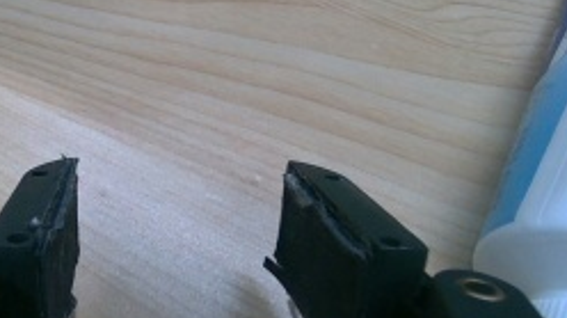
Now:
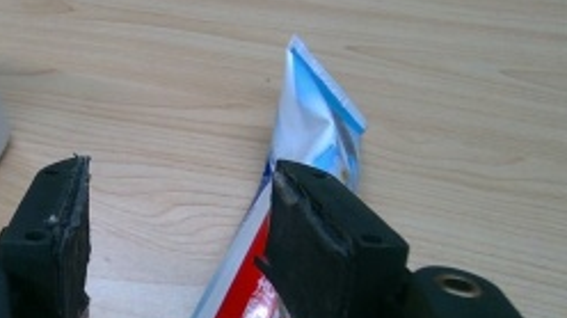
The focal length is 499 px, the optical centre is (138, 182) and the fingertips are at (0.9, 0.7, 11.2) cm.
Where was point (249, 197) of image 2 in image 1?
[550, 7]
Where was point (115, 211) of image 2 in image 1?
out of view
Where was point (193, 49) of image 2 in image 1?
out of view
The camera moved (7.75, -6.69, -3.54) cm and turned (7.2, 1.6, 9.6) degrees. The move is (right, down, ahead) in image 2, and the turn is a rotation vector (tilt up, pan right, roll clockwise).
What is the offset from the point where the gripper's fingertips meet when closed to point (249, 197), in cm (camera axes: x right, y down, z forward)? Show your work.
Same point in image 1: (550, 7)
Lens distortion: small
Without the rotation = (550, 7) rotated by (-7.2, -1.6, -9.6) degrees = (483, 17)
Parallax in x = 483 - 249 = 234 px
Pixels from centre = 483 - 138 = 345 px
Depth = (focal length × move right - pixels from centre × move ahead) / parallax = (499 × 7.75 - 345 × (-3.54)) / 234 = (3867.25 - (-1221.3)) / 234 = 5088.55 / 234 = 21.7 cm
Right of the camera = (x - centre x) × depth / focal length = (249 - 138) × 21.7 / 499 = 4.8 cm
Down from the camera = (y - centre y) × depth / focal length = (197 - 182) × 21.7 / 499 = 0.7 cm
Offset = (right, down, depth) - fingertips = (4.8, 0.7, 21.7) - (0.9, 0.7, 11.2) = (3.9, 0.0, 10.5) cm
Between the fingers? no
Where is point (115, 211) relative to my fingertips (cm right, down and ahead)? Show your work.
Same point in image 1: out of view, so can't triangulate
Estimated depth ≈ 21.9 cm
Right of the camera = (x - centre x) × depth / focal length = (115 - 138) × 21.9 / 499 = -1.0 cm
Down from the camera = (y - centre y) × depth / focal length = (211 - 182) × 21.9 / 499 = 1.3 cm
Offset = (right, down, depth) - fingertips = (-1.0, 1.3, 21.9) - (0.9, 0.7, 11.2) = (-1.9, 0.6, 10.7) cm
Between the fingers? no
